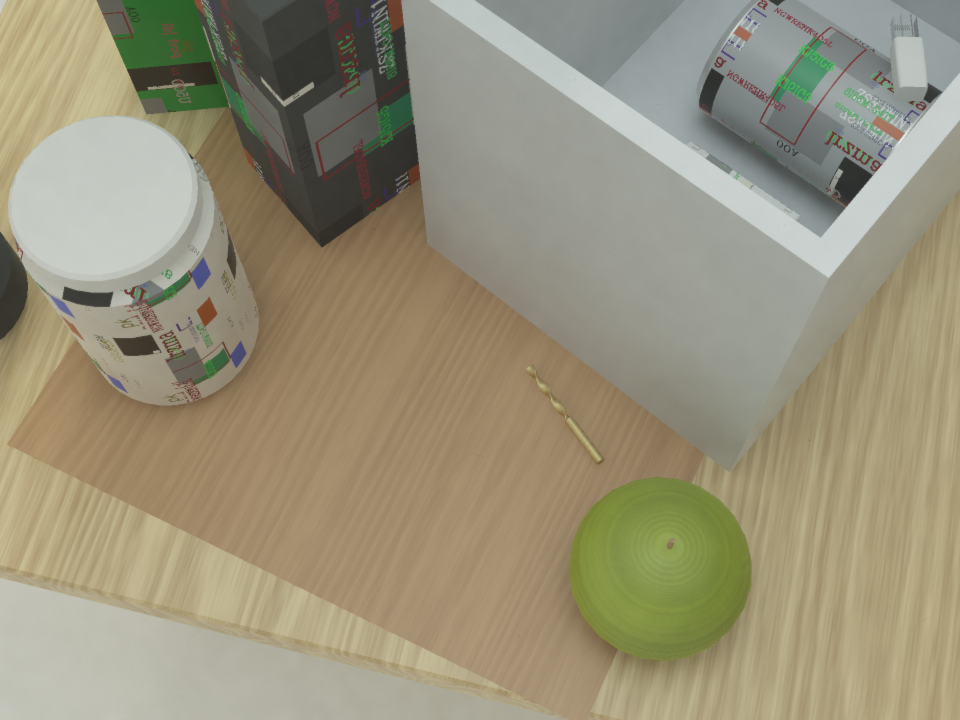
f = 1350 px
closer to camera (the plug @ 907,59 vs the jar @ 135,258): jar
additional distance the spot at 535,714 beyond the can @ 808,95 (meters): 0.576
camera depth of the spot at 291,353 (meters): 0.700
estimated depth of the spot at 51,333 (meters): 0.707
distance from camera to the spot at 320,213 (meters): 0.693
